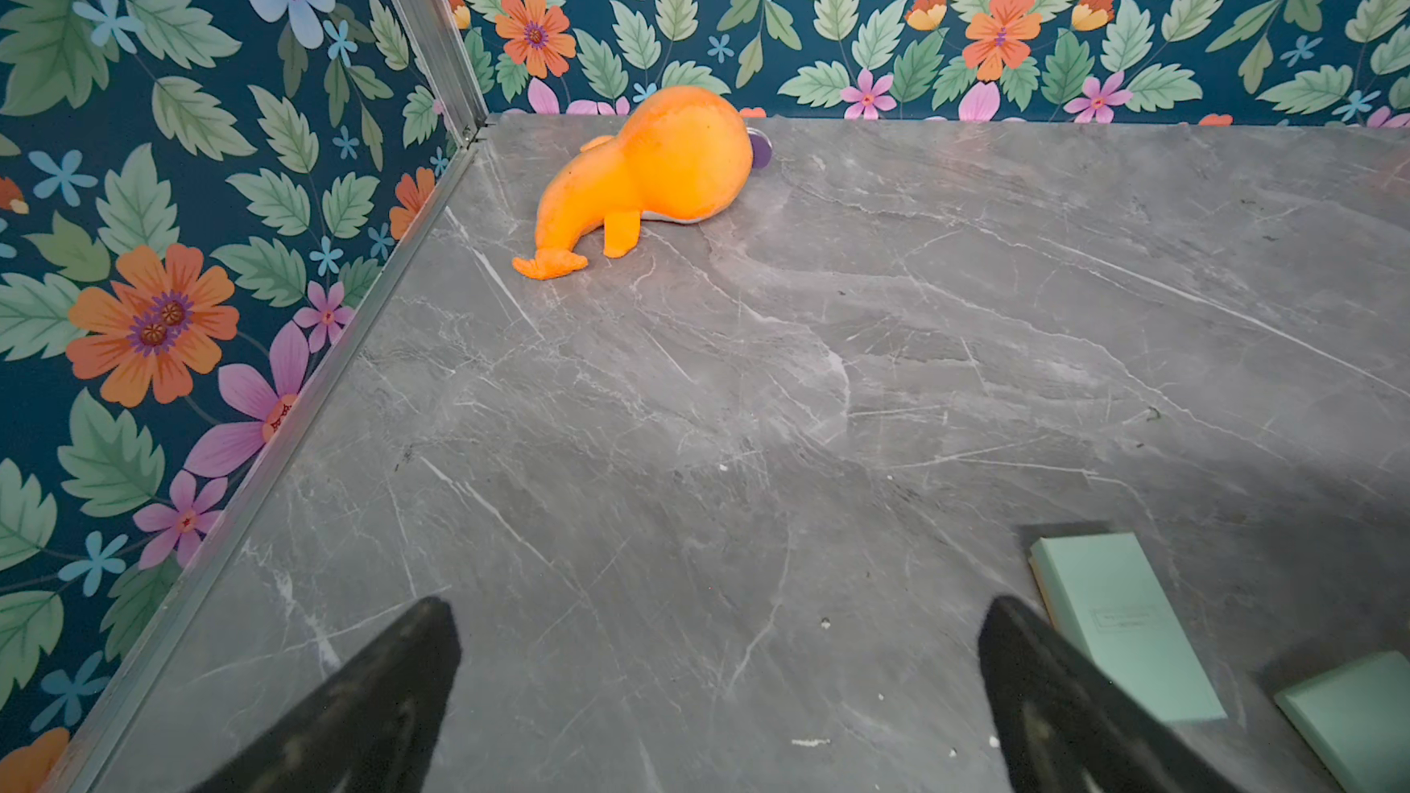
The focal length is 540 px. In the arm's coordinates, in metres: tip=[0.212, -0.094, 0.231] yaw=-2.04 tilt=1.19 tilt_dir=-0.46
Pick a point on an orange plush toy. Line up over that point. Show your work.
Orange plush toy: at (669, 171)
Going straight down, the gripper lands at: (737, 755)
Offset right in the image ≈ -0.051 m
Offset up in the image ≈ 0.354 m
Image right, in the arm's axes = (cos(yaw), sin(yaw)) = (cos(-2.04), sin(-2.04)) = (-0.452, -0.892)
Image up, in the arm's axes = (-sin(yaw), cos(yaw)) = (0.892, -0.452)
Move = offset right · image right + offset up · image up = -0.051 · (-0.452, -0.892) + 0.354 · (0.892, -0.452) = (0.339, -0.115) m
Goal = tip + move = (0.212, -0.094) + (0.339, -0.115) = (0.551, -0.209) m
Length of the move = √(0.339² + (-0.115)²) = 0.358 m
Lined up to begin with (within 0.02 m)? 0.358 ≥ 0.02, so no
